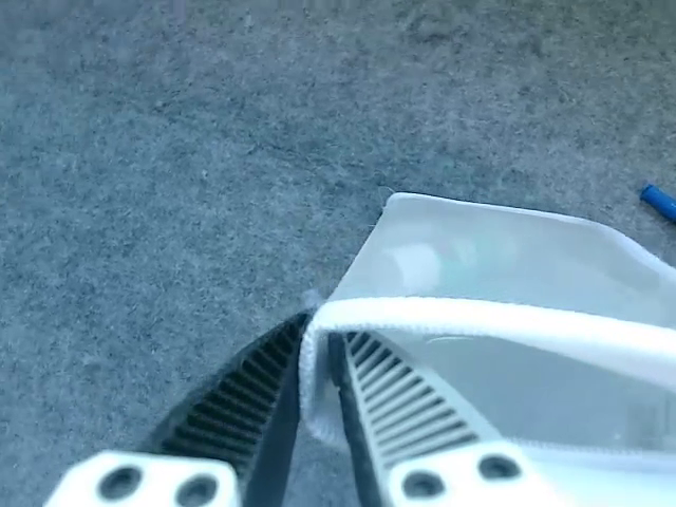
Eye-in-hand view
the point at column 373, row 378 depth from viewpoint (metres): 0.101
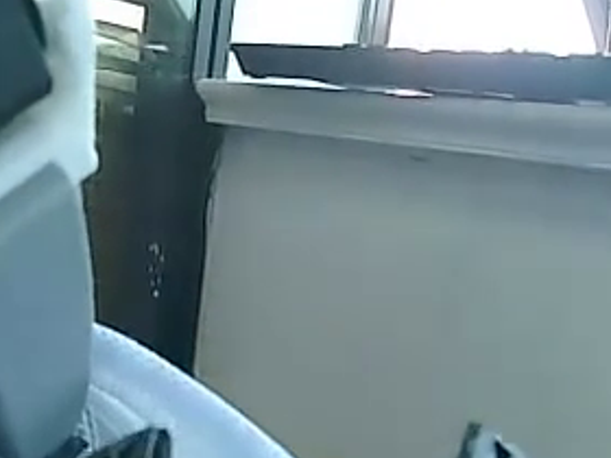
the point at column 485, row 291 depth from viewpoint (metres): 0.564
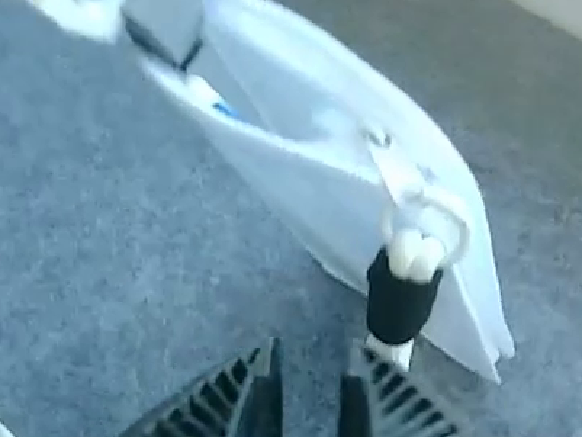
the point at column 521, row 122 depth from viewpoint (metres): 0.467
